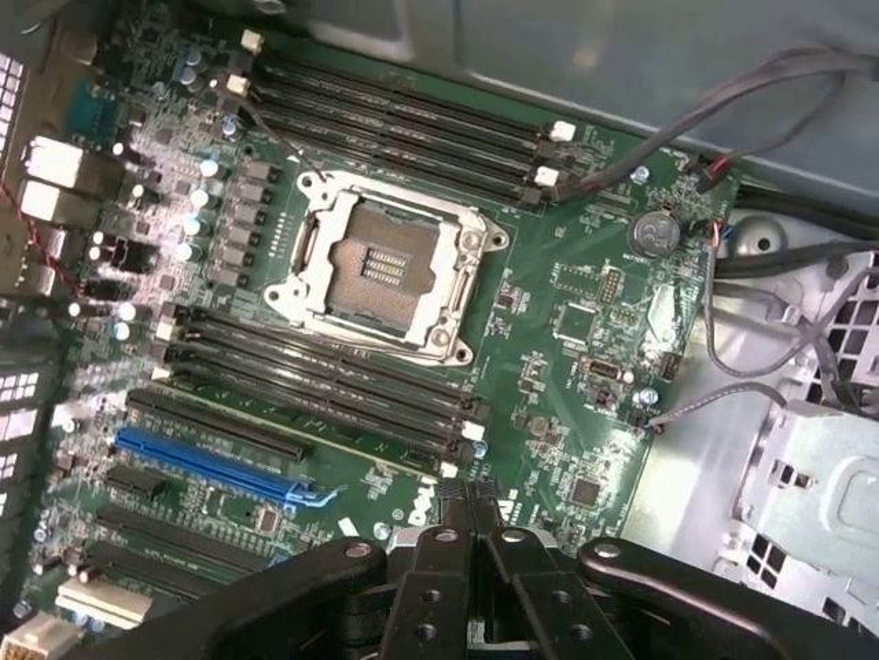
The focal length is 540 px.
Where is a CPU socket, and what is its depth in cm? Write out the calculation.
Position in the image: (386, 260)
Endpoints: (295, 242), (470, 294)
Size in pixels = √((470 − 295)² + (294 − 242)²) = 183 px
True size ≈ 8.5 cm
Depth = focal length × true size ÷ size in pixels = 540 × 8.5 ÷ 183 = 25.1 cm
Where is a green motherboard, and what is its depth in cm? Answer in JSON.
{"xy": [569, 336], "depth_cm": 25.2}
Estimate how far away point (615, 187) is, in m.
0.248
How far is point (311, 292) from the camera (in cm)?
25.3
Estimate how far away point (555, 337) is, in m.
0.252
